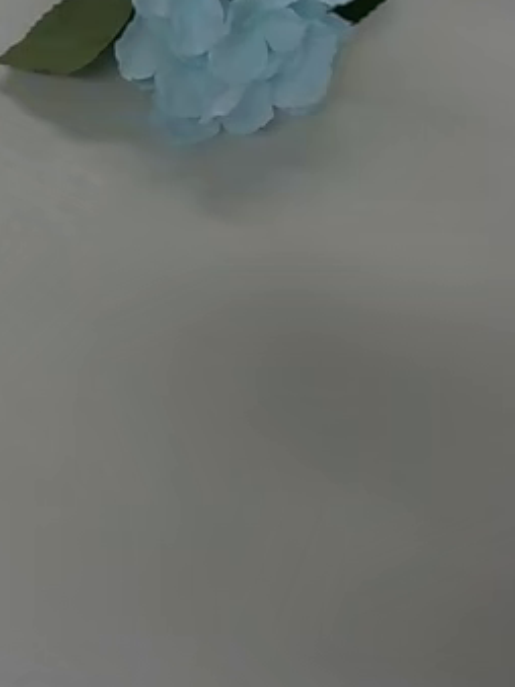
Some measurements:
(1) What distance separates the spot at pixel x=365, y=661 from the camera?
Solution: Approximately 37.5 cm.
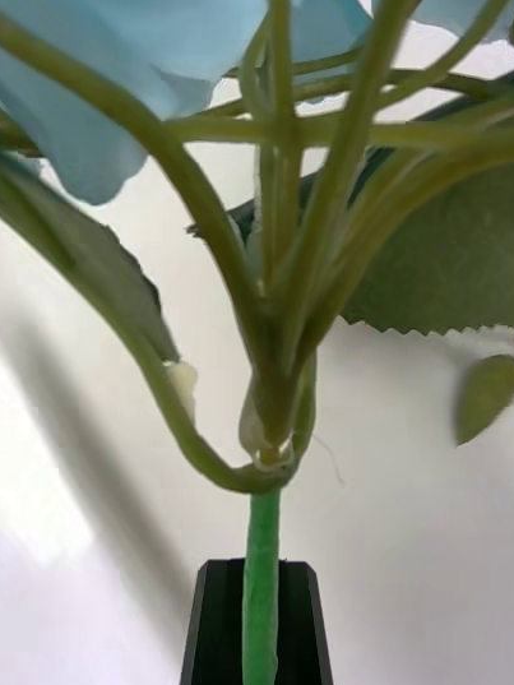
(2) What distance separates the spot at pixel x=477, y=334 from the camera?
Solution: Approximately 29.6 cm.
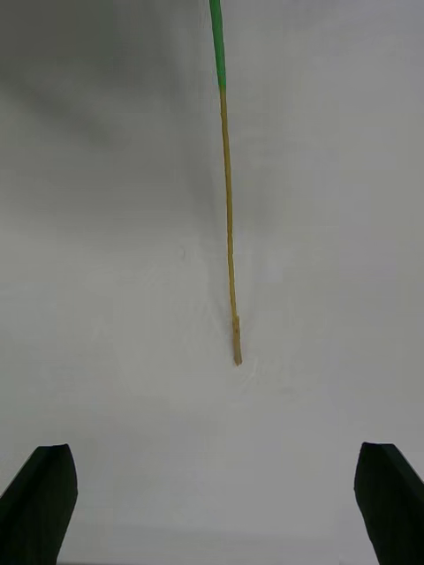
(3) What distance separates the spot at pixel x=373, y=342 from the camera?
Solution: Approximately 23.3 cm.
